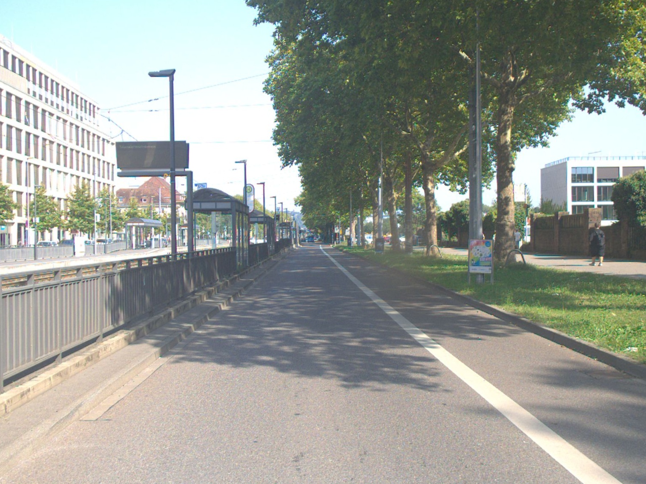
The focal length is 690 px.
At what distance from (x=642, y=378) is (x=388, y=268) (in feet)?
73.6

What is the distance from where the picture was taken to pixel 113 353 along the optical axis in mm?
8499

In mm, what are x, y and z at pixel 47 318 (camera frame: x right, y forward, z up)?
(-2772, 6937, -738)

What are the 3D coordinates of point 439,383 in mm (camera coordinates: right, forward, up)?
(1189, 7022, -1381)

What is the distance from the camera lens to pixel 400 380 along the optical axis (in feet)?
23.7

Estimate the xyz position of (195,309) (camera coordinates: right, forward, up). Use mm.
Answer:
(-2614, 14078, -1315)

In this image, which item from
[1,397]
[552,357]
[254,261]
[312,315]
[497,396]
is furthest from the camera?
[254,261]

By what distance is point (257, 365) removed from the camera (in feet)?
27.1

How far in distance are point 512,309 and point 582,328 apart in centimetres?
275

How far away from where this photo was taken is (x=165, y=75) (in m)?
14.5

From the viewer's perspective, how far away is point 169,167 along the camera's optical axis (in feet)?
53.7

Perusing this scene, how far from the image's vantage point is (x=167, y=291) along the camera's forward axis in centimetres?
1262

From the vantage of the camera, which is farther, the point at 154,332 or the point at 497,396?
the point at 154,332

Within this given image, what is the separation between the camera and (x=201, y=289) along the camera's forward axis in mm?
16667

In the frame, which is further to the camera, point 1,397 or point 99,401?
point 99,401

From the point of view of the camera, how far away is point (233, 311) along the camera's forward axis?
1476 centimetres

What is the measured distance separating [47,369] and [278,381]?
2322mm

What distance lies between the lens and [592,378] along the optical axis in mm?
7271

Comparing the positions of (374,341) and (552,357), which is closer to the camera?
(552,357)

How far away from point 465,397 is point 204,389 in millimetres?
2570

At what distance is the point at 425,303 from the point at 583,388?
26.5 feet

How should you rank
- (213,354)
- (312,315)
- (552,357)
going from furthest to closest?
(312,315)
(213,354)
(552,357)

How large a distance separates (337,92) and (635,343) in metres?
28.0
